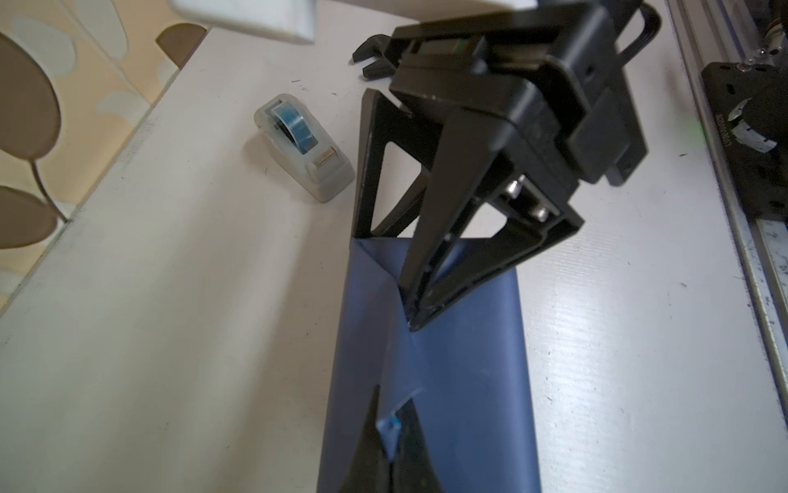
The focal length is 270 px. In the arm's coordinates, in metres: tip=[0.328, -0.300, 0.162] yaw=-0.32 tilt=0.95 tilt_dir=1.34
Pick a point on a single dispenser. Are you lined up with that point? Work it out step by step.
Single dispenser: at (305, 149)
Going straight down, the gripper lands at: (411, 402)
Offset right in the picture ≈ -0.103 m
Offset up in the picture ≈ 0.224 m
Picture right, in the arm's axes = (cos(yaw), sin(yaw)) = (cos(-0.32), sin(-0.32)) = (0.949, -0.315)
Picture up, in the arm's axes = (-sin(yaw), cos(yaw)) = (0.315, 0.949)
Move = offset right * picture right + offset up * picture up = -0.103 * (0.949, -0.315) + 0.224 * (0.315, 0.949) = (-0.027, 0.245) m
Goal = tip + move = (0.328, -0.300) + (-0.027, 0.245) = (0.301, -0.055) m
Length of the move = sqrt((-0.027)^2 + 0.245^2) = 0.246 m
Lined up (within 0.02 m)? 0.246 >= 0.02, so no
